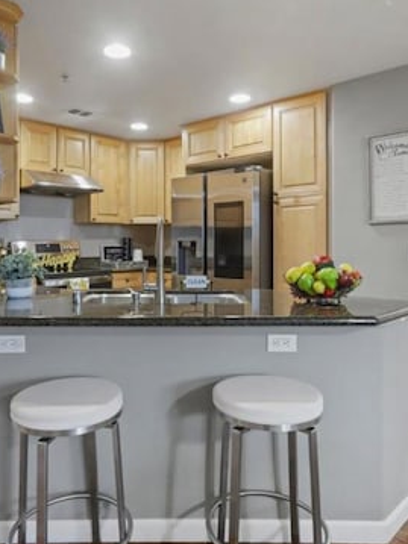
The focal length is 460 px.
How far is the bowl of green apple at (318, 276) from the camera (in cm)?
193.1
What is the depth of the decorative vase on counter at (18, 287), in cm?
204.7
